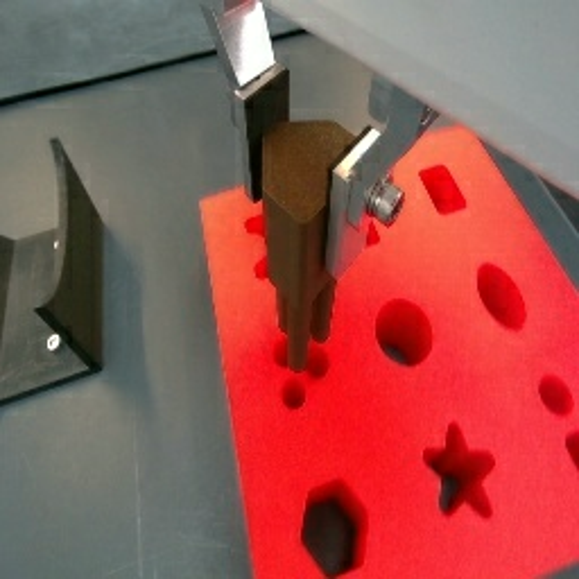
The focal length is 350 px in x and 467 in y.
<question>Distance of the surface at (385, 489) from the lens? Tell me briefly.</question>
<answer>It's roughly 7.2 in from the lens.</answer>
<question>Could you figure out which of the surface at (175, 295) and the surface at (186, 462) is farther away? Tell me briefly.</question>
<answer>The surface at (175, 295), it's more distant.</answer>
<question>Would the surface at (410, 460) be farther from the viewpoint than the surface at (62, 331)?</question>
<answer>No</answer>
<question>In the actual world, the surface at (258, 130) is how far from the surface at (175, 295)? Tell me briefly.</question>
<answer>About 7.3 in apart.</answer>
